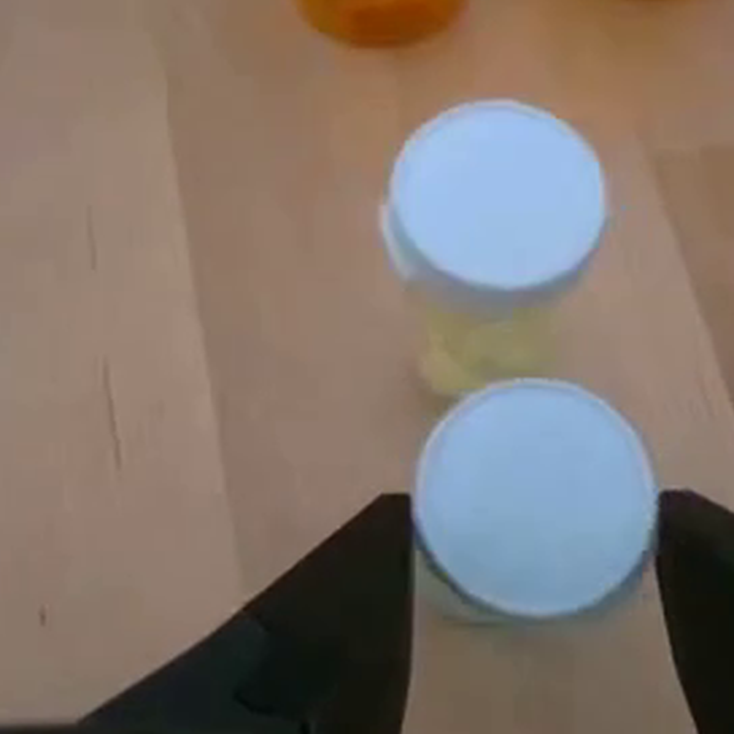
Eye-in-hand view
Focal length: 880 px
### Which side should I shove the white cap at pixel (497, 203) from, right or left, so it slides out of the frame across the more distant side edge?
right

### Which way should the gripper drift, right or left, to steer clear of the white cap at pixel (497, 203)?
left

